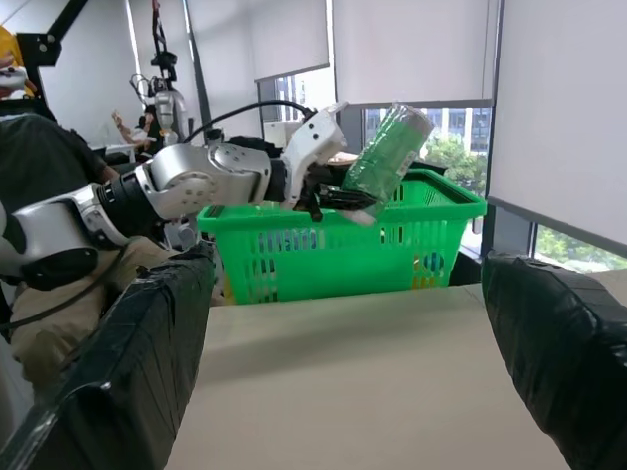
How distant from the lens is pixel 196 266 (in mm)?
88

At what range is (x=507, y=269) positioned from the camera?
0.088 meters

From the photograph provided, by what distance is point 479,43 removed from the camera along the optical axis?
45.39 inches

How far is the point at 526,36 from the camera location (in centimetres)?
95.3

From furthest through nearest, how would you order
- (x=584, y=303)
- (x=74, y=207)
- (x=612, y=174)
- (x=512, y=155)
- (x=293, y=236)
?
(x=512, y=155)
(x=612, y=174)
(x=293, y=236)
(x=74, y=207)
(x=584, y=303)

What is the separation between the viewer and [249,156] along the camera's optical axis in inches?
14.94

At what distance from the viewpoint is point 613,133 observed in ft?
2.540

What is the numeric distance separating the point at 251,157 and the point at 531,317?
331 mm

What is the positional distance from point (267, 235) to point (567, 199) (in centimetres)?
73.8

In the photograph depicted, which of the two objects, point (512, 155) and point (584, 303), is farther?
point (512, 155)

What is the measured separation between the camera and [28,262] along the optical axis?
1.063 ft

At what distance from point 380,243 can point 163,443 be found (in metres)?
0.485

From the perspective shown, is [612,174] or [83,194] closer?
[83,194]

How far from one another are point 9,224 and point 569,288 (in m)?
0.391

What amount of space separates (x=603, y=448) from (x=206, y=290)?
8.1cm

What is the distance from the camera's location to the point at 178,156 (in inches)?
13.77

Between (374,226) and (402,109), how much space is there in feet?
0.499

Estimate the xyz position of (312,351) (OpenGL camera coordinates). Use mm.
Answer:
(-1, -132, -447)

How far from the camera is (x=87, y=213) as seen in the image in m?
0.349

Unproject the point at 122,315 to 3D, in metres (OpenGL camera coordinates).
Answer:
(-0.032, -0.013, -0.064)

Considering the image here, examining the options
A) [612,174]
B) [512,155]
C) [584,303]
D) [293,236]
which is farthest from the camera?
[512,155]

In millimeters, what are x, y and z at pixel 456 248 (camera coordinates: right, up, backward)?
(198, -19, -549)

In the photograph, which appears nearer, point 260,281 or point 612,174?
point 260,281
